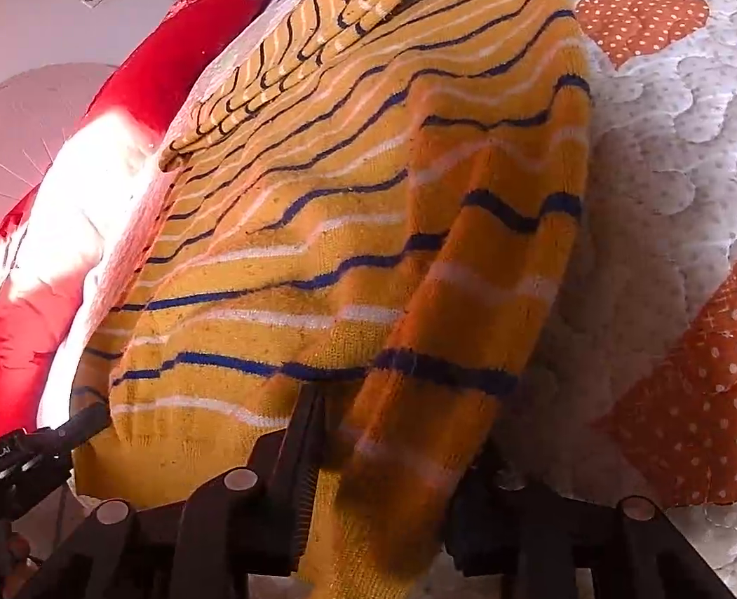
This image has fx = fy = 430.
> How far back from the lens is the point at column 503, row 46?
0.141 metres
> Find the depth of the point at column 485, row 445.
0.089 metres
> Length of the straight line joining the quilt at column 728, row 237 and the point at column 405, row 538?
0.103 metres
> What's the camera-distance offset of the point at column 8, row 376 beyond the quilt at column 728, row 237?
0.408 metres
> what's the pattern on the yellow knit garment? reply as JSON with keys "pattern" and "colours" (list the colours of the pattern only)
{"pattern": "stripes", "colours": ["navy blue", "white"]}
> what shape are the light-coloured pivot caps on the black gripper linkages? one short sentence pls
The pivot caps are round.
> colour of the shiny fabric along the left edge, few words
bright red
